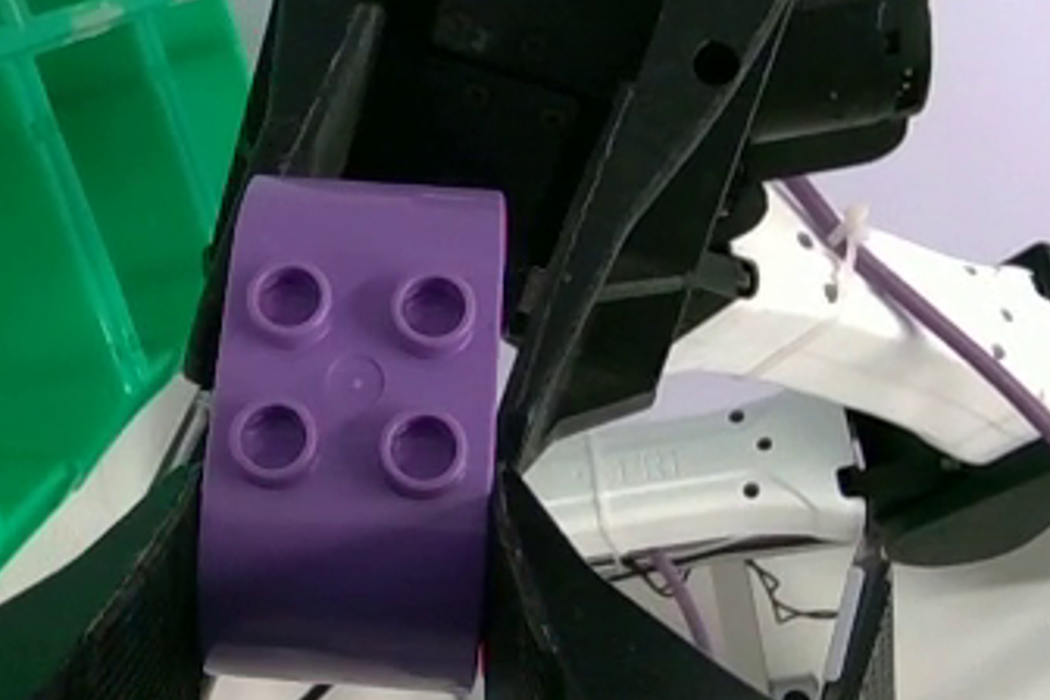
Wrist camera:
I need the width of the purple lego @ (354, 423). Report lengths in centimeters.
Roughly 3.1 cm.
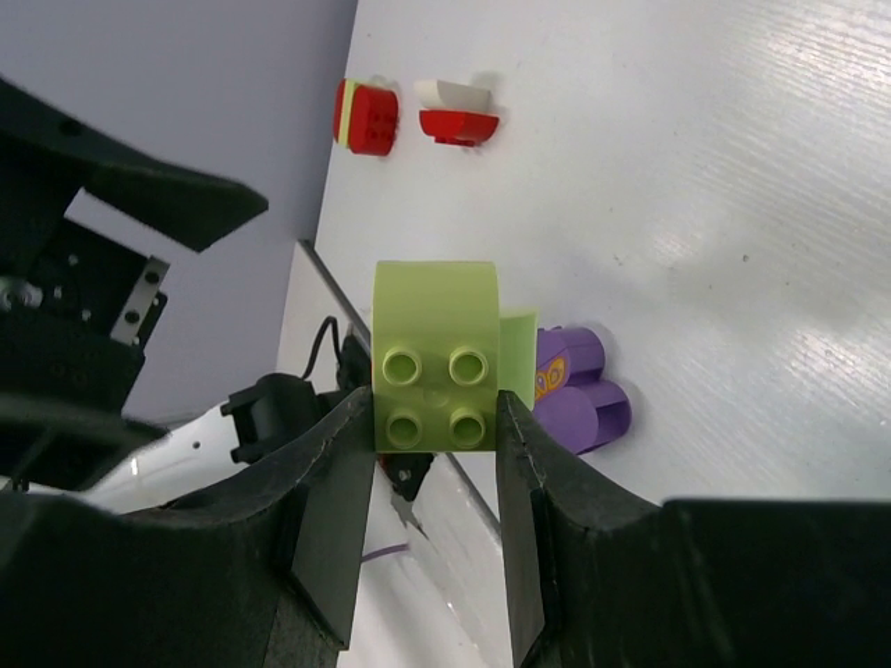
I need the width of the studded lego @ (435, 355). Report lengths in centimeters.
Roughly 3.1 cm.
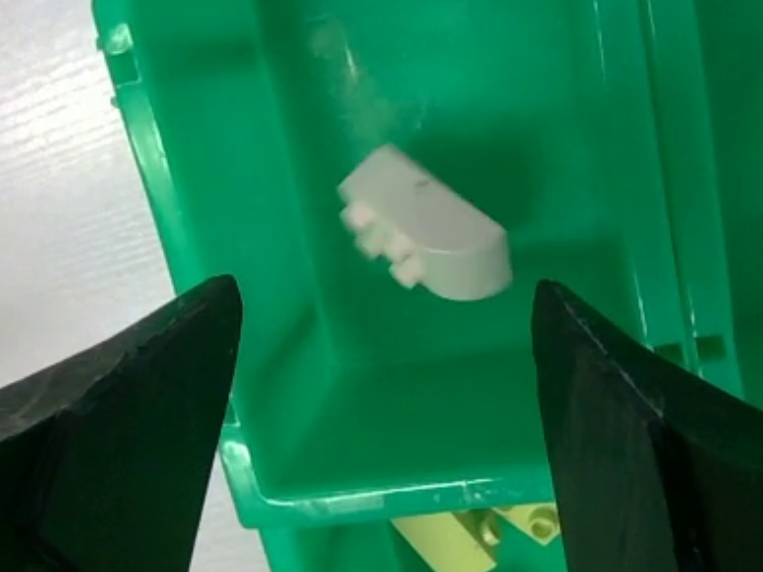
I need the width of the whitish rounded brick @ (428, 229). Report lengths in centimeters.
Roughly 2.9 cm.
